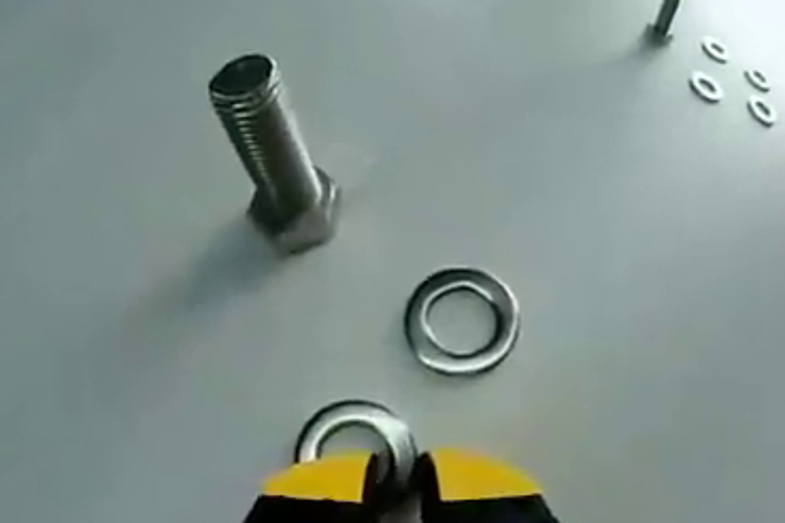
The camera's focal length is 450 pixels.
the silver metal washer at (449, 281) span across (cm): 3.6
